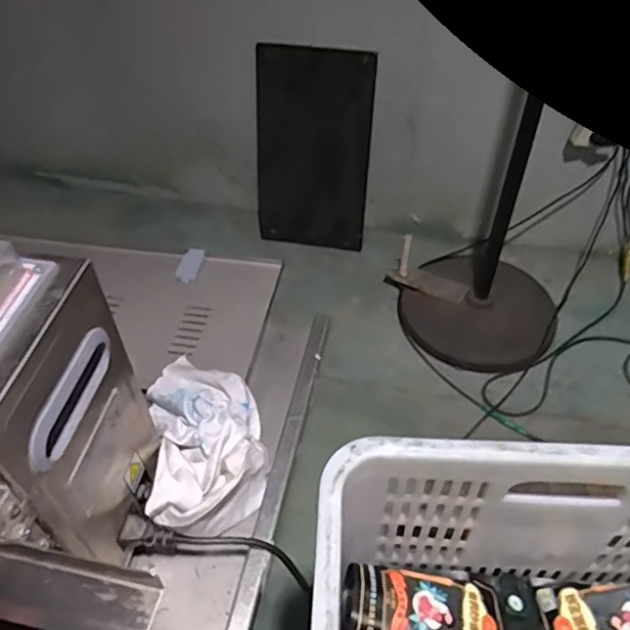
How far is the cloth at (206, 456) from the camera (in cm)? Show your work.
Edges: (185, 357), (185, 534)
Real size ≈ 16.7 cm
Size in pixels = 534 − 357 = 177 px
Focal length ≈ 610 px
Distance = focal length × real size ÷ size in pixels = 610 × 16.7 ÷ 177 = 57.6 cm
